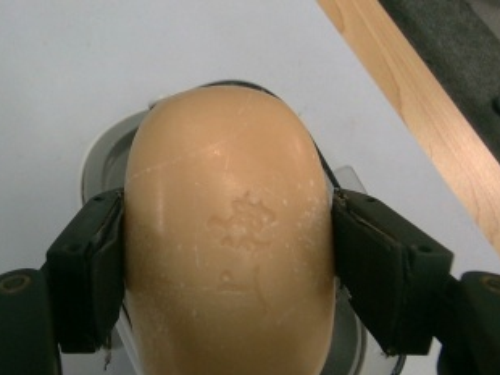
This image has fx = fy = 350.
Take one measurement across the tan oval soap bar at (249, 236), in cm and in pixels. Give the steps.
True span ≈ 5.2 cm
Endpoints: (125, 236), (331, 236)
Span in pixels = 331 − 125 = 206 px
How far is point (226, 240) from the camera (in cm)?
7.8
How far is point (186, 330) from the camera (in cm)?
7.8
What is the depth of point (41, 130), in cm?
17.1
